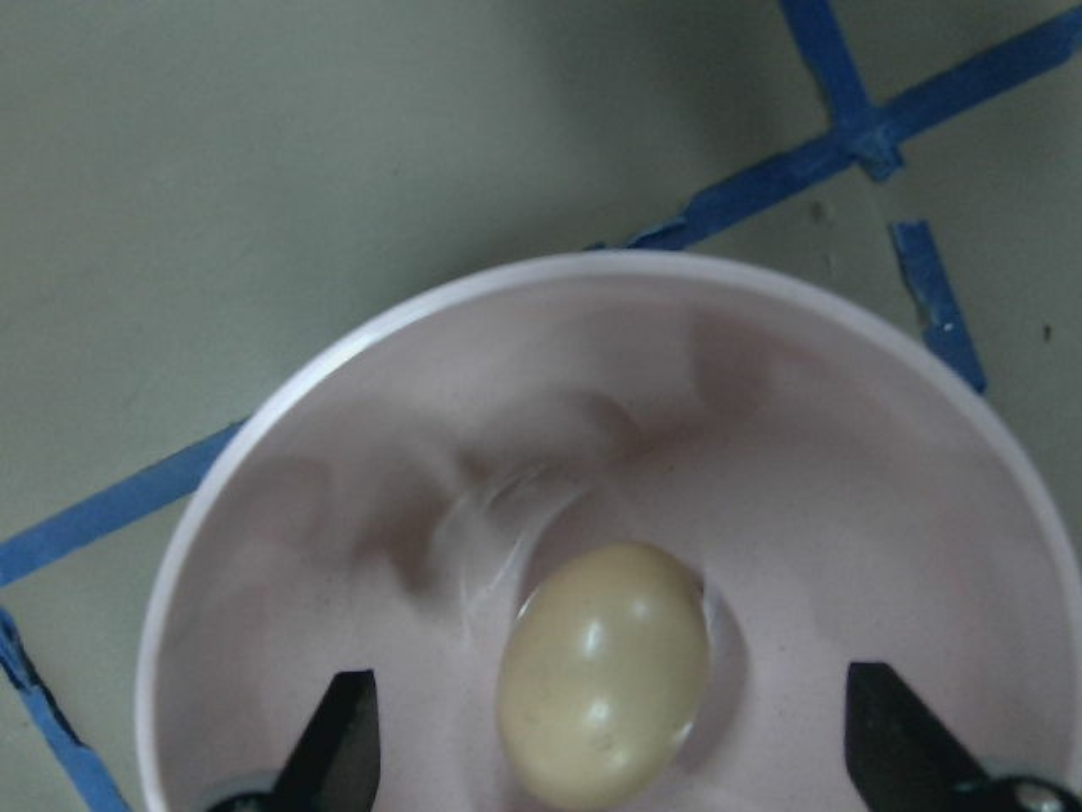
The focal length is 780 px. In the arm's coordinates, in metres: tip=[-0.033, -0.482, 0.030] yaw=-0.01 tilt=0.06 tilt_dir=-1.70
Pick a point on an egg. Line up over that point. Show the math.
Egg: at (604, 669)
Going straight down, the gripper lands at: (606, 689)
Offset right in the image ≈ -0.001 m
Offset up in the image ≈ 0.007 m
Image right, in the arm's axes = (cos(yaw), sin(yaw)) = (cos(-0.01), sin(-0.01)) = (1.000, -0.010)
Image up, in the arm's axes = (-sin(yaw), cos(yaw)) = (0.010, 1.000)
Move = offset right · image right + offset up · image up = -0.001 · (1.000, -0.010) + 0.007 · (0.010, 1.000) = (-0.001, 0.007) m
New position = tip + move = (-0.033, -0.482) + (-0.001, 0.007) = (-0.034, -0.475) m
Length of the move = √((-0.001)² + 0.007²) = 0.007 m
Already lined up (within 0.02 m)? 0.007 < 0.02, so yes
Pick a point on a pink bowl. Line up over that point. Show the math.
Pink bowl: at (763, 423)
Going straight down, the gripper lands at: (606, 689)
Offset right in the image ≈ 0.031 m
Offset up in the image ≈ 0.054 m
Image right, in the arm's axes = (cos(yaw), sin(yaw)) = (cos(-0.01), sin(-0.01)) = (1.000, -0.010)
Image up, in the arm's axes = (-sin(yaw), cos(yaw)) = (0.010, 1.000)
Move = offset right · image right + offset up · image up = 0.031 · (1.000, -0.010) + 0.054 · (0.010, 1.000) = (0.032, 0.054) m
New position = tip + move = (-0.033, -0.482) + (0.032, 0.054) = (-0.001, -0.428) m
Length of the move = √(0.032² + 0.054²) = 0.063 m
Already lined up (within 0.02 m)? 0.063 ≥ 0.02, so no
